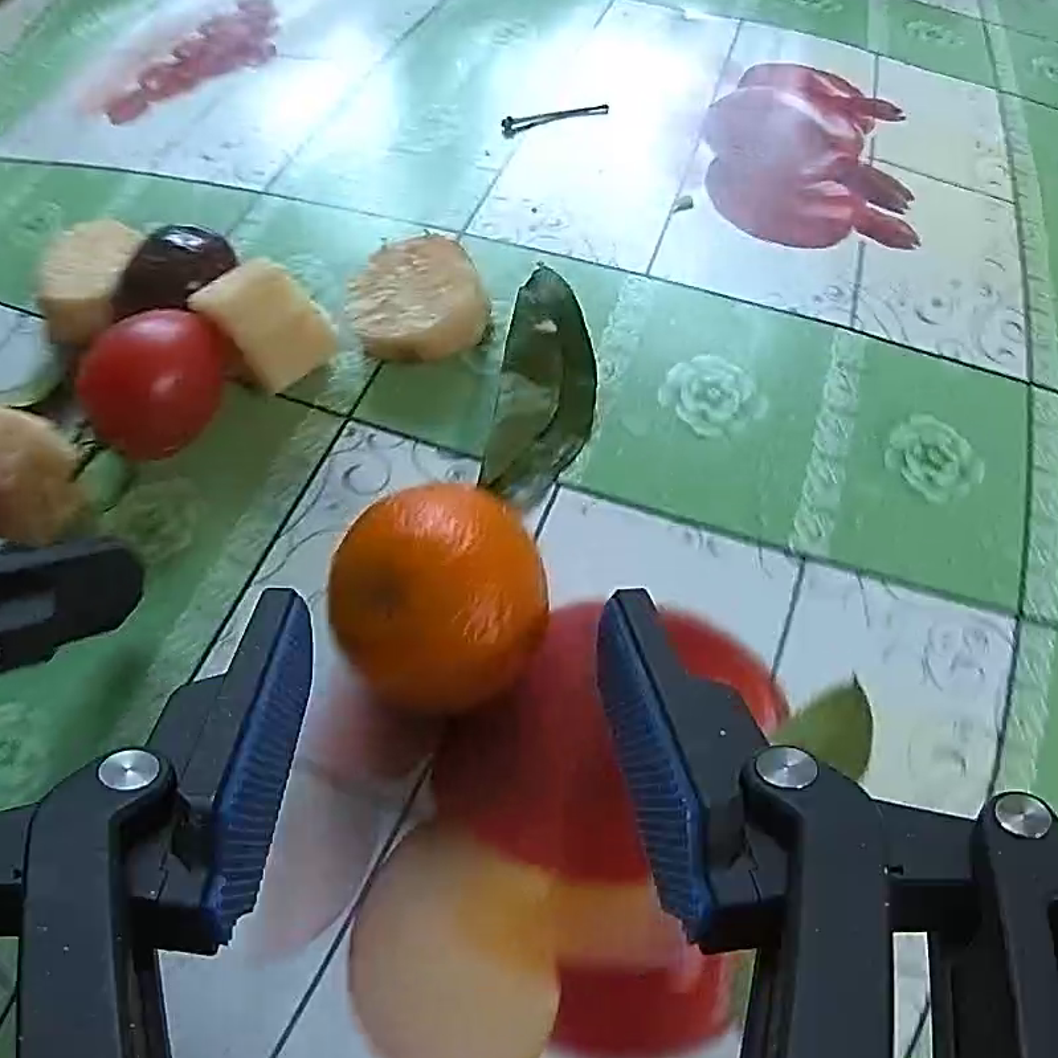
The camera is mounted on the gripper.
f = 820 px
> If the tomato seen at (151, 378) stays put, which way does the orange seen at (437, 575) go to reach it, right or left?
Left.
> Does the orange seen at (437, 575) measure narrower than 7 centimeters? Yes or no?
Yes.
> can you tell me if the tomato seen at (151, 378) is down or up from the orange seen at (437, 575) in the picture?
Up.
